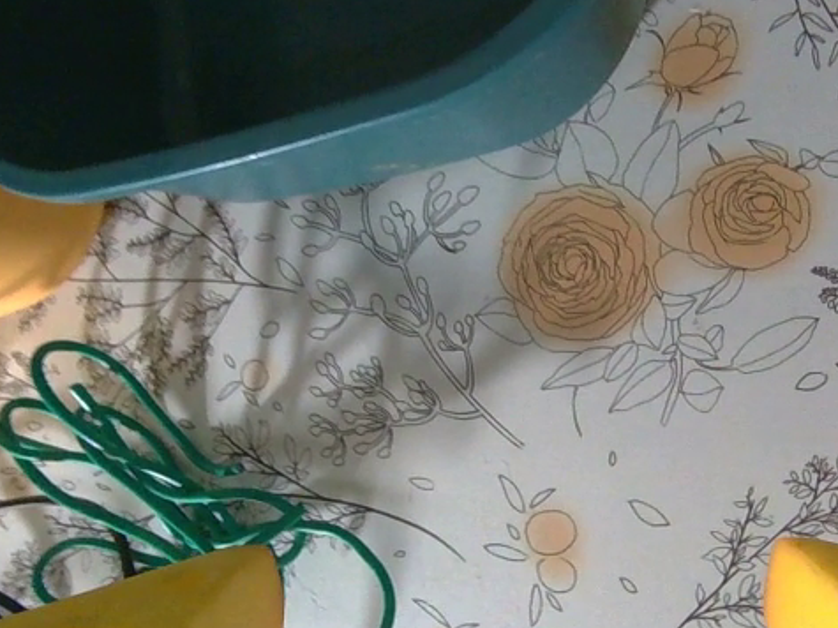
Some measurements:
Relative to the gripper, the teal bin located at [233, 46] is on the left.
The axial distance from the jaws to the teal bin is 14.1 cm.
